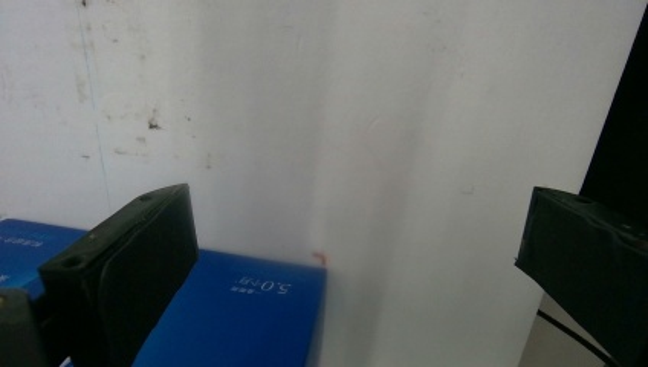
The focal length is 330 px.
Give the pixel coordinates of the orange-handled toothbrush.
Not in this picture.

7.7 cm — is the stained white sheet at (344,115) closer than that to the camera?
Nope.

